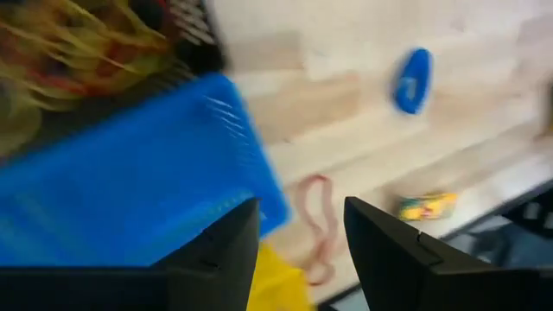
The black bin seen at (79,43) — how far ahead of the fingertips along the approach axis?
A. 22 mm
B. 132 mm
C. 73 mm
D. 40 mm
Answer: C.
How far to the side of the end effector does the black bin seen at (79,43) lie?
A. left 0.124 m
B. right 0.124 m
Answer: A.
